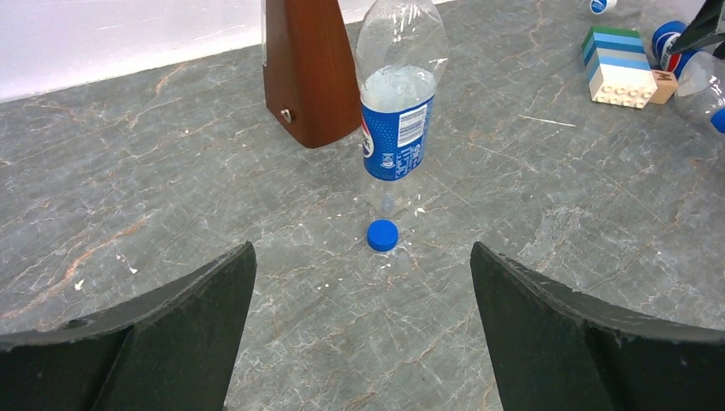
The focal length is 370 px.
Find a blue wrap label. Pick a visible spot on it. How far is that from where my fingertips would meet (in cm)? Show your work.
Where the fingertips would meet: pixel (363, 253), depth ≈ 14.9 cm
Blue wrap label: pixel (393, 130), depth ≈ 27.8 cm
Forward = object depth - fingertip depth = 27.8 - 14.9 = 12.9 cm
Right of the fingertips ≈ 2.1 cm
Down from the fingertips ≈ -7.6 cm
Distance = sqrt(forward^2 + right^2 + down^2) = sqrt(12.9^2 + 2.1^2 + (-7.6)^2) = 15.1 cm
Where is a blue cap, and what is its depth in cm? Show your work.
Position in the image: (381, 230)
Opposite edges: (382, 220), (382, 251)
Apparent span = 251 - 220 = 31 px
Real span ≈ 3.0 cm
Depth = focal length * real span / apparent span = 370 * 3.0 / 31 = 35.8 cm
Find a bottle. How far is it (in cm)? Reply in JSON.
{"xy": [401, 49], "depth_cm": 22.9}
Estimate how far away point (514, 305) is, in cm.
10.7
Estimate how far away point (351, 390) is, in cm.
28.9
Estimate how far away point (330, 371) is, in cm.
29.7
